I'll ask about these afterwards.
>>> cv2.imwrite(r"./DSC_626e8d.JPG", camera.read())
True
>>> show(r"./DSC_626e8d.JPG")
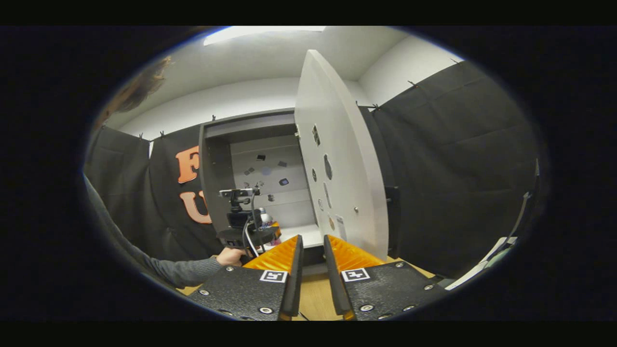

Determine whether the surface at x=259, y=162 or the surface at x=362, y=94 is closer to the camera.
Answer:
the surface at x=259, y=162
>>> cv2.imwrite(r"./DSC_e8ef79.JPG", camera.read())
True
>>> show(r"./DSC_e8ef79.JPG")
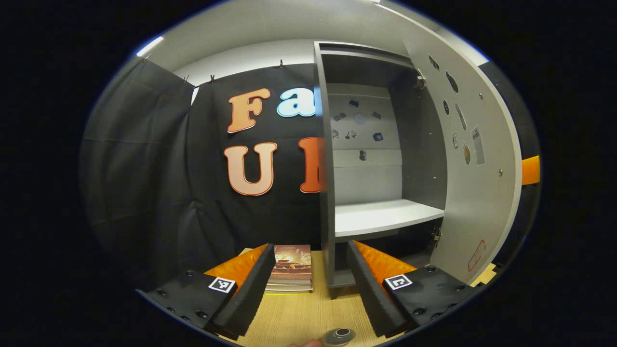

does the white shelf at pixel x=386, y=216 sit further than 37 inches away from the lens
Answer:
no
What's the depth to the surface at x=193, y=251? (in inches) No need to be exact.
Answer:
24 inches
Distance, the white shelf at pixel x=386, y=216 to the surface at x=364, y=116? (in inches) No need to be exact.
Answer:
20 inches
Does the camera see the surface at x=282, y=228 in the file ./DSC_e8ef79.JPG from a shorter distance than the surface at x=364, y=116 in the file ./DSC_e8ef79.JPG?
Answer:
no
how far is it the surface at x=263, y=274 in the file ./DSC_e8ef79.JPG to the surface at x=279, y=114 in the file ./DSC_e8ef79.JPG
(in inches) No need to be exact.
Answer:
35 inches
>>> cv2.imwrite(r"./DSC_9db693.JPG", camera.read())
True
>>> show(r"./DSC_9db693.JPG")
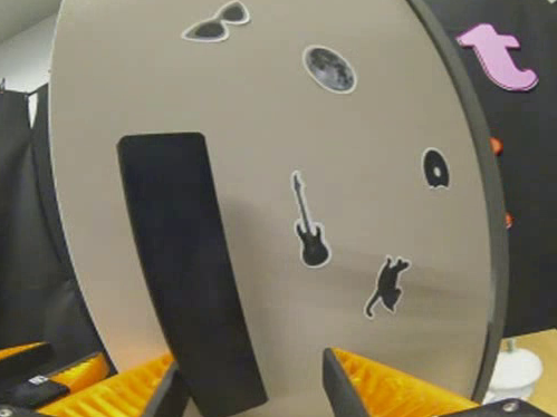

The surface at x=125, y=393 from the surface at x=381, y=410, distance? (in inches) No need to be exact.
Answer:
4 inches
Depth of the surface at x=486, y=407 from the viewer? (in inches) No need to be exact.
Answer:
3 inches
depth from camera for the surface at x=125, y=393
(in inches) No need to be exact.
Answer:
4 inches
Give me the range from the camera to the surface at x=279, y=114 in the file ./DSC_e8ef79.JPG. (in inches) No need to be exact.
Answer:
33 inches
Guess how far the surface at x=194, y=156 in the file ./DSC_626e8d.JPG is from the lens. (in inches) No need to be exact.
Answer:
30 inches
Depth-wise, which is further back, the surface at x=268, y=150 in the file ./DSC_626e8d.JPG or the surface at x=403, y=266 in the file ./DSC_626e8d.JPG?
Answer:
the surface at x=268, y=150 in the file ./DSC_626e8d.JPG
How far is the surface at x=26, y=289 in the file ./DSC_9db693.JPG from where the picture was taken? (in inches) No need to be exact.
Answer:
23 inches
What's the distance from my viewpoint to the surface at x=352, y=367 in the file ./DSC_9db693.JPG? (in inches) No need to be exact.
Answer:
5 inches
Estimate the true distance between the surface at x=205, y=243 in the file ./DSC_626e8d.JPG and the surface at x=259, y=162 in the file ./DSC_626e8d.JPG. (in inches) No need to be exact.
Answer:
34 inches
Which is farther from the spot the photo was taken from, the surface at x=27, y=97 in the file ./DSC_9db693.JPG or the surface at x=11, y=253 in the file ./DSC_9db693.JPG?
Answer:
the surface at x=27, y=97 in the file ./DSC_9db693.JPG
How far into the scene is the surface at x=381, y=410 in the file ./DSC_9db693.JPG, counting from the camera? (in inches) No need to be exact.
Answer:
3 inches
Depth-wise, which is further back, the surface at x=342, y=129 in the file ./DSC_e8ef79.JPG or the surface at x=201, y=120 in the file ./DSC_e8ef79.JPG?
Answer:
the surface at x=201, y=120 in the file ./DSC_e8ef79.JPG
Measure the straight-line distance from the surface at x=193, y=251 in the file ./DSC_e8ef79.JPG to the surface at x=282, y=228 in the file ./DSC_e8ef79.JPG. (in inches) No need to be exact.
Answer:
24 inches
